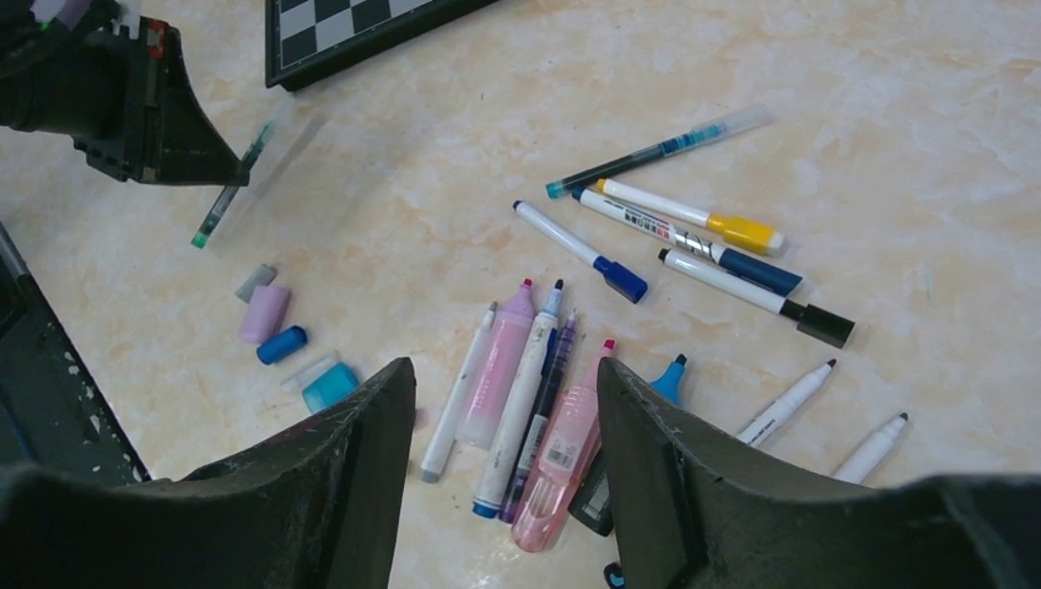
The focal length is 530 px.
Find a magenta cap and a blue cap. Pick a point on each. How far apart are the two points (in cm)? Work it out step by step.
Magenta cap: pixel (265, 313), depth ~ 36.5 cm
Blue cap: pixel (623, 281), depth ~ 30.0 cm
Offset across the image ~ 23.4 cm
Depth offset = 36.5 - 30.0 = 6.5 cm
Total distance = sqrt(offset across the image**2 + depth offset**2) = sqrt(23.4**2 + 6.5**2) = 24.3 cm
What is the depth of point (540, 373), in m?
0.299
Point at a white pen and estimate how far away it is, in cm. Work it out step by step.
Position in the image: (435, 457)
Edges: (426, 481), (495, 303)
Span in the image = sqrt((495 - 426)**2 + (481 - 303)**2) = 191 px
Real span ~ 11.0 cm
Distance = focal length * real span / span in the image = 530 * 11.0 / 191 = 30.5 cm
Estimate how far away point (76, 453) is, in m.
0.388
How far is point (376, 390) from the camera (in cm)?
11.2
